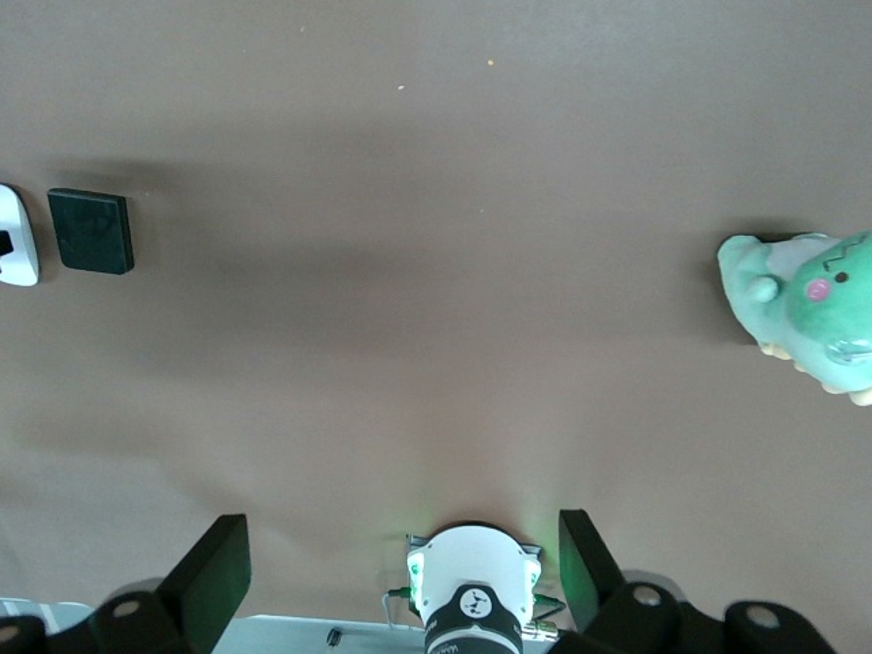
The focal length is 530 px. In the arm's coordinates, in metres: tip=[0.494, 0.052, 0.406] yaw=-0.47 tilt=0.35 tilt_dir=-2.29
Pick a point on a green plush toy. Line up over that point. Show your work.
Green plush toy: pixel (797, 292)
Going straight down, the gripper lands at: (459, 210)
Offset right in the image ≈ 0.275 m
Offset up in the image ≈ -0.033 m
Image right, in the arm's axes = (cos(yaw), sin(yaw)) = (cos(-0.47), sin(-0.47)) = (0.892, -0.453)
Image up, in the arm's axes = (-sin(yaw), cos(yaw)) = (0.453, 0.892)
Move = offset right × image right + offset up × image up = 0.275 × (0.892, -0.453) + (-0.033) × (0.453, 0.892) = (0.230, -0.154) m
New position = tip + move = (0.494, 0.052) + (0.230, -0.154) = (0.724, -0.102) m
Length of the move = √(0.230² + (-0.154)²) = 0.277 m
Lined up already (within 0.02 m)? 0.277 ≥ 0.02, so no
